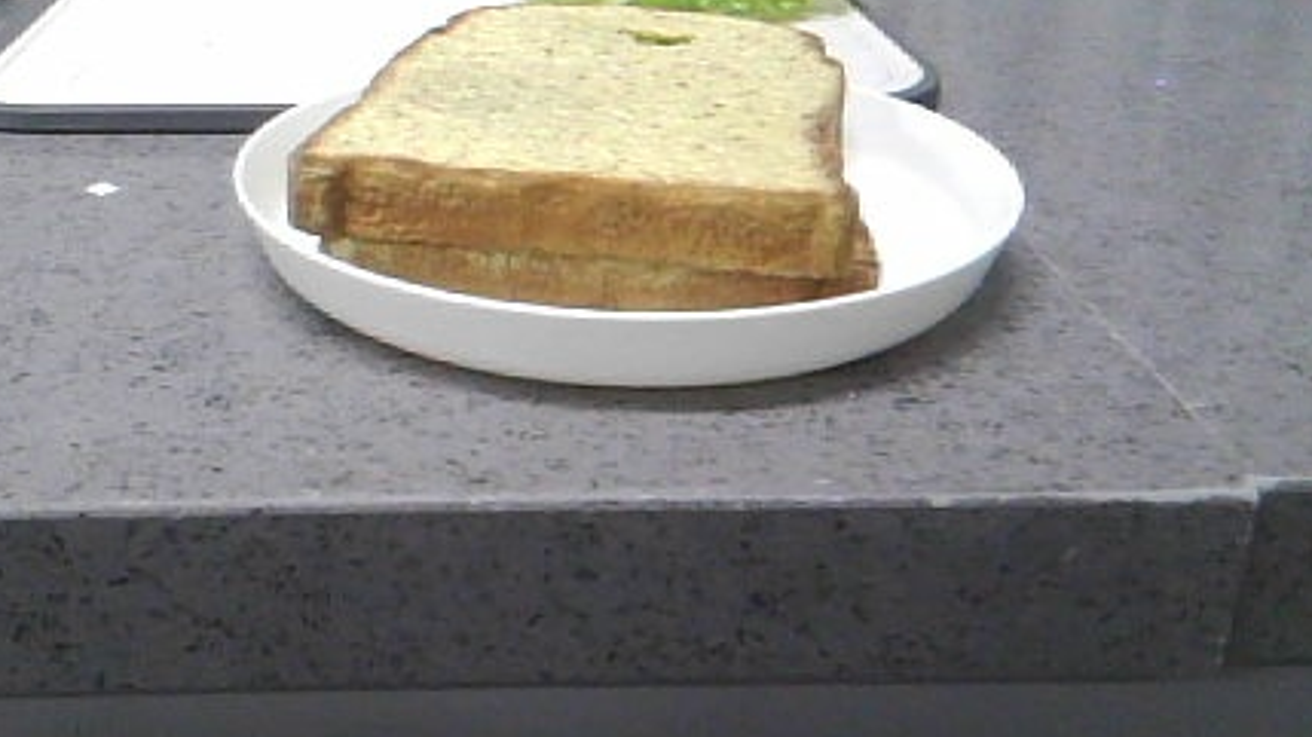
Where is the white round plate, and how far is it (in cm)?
(940, 203), 37.4 cm
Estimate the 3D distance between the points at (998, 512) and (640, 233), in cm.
8.5
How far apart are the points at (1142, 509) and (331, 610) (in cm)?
14.5
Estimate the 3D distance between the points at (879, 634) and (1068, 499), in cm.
4.1
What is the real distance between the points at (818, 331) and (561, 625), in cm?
7.4
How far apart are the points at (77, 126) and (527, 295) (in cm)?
19.1
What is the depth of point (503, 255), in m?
0.31
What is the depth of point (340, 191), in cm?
31.0
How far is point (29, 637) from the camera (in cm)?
26.9
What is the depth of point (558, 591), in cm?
26.8
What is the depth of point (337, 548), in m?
0.26
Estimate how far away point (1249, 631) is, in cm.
27.8
